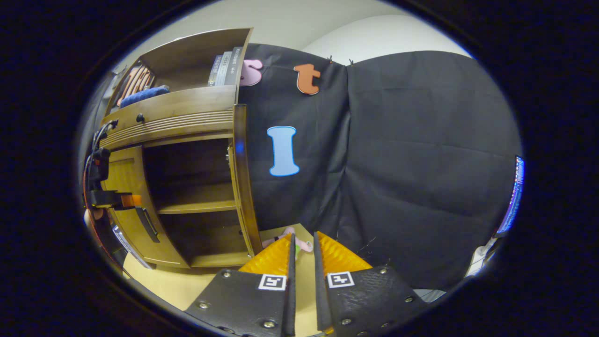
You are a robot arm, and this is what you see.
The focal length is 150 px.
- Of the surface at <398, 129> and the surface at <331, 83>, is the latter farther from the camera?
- Yes
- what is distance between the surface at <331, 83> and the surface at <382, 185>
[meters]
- 0.866 meters
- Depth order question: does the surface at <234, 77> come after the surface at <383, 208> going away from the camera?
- No
